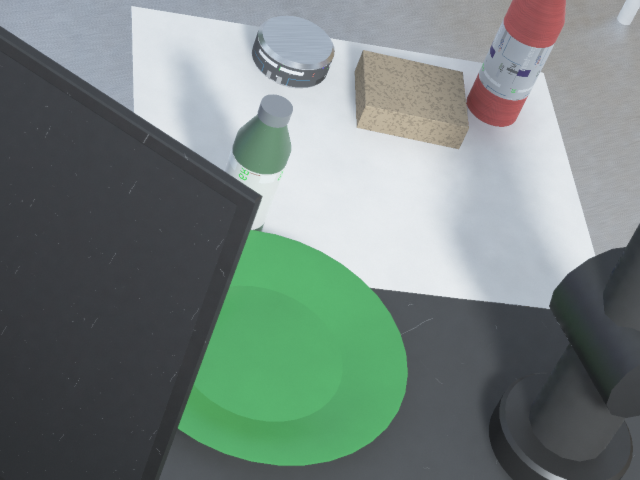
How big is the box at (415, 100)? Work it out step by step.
Actual span ~ 12.0 cm
Endpoints: (355, 88), (466, 111)
Span in the image = sqrt((466 - 355)**2 + (111 - 88)**2) = 113 px
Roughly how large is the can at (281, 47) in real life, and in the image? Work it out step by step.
Actual span ~ 8.3 cm
Endpoints: (255, 39), (330, 64)
Span in the image = sqrt((330 - 255)**2 + (64 - 39)**2) = 79 px
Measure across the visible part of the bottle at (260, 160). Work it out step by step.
Actual span ~ 5.1 cm
Endpoints: (231, 150), (284, 169)
Span in the image = sqrt((284 - 231)**2 + (169 - 150)**2) = 56 px
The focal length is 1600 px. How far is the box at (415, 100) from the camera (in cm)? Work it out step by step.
Distance from the camera = focal length * actual span / span in the image = 1600 * 12.0 / 113 = 169.9 cm
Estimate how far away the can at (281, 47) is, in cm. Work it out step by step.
Distance from the camera = focal length * actual span / span in the image = 1600 * 8.3 / 79 = 168.1 cm
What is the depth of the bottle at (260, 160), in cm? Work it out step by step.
Distance from the camera = focal length * actual span / span in the image = 1600 * 5.1 / 56 = 145.7 cm
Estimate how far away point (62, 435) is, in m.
1.050
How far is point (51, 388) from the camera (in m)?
1.028
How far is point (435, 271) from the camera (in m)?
1.572
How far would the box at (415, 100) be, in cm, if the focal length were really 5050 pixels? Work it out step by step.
Distance from the camera = focal length * actual span / span in the image = 5050 * 12.0 / 113 = 536.3 cm
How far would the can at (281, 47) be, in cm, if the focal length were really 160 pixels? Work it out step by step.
Distance from the camera = focal length * actual span / span in the image = 160 * 8.3 / 79 = 16.8 cm
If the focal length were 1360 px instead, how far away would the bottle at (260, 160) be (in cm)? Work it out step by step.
Distance from the camera = focal length * actual span / span in the image = 1360 * 5.1 / 56 = 123.9 cm
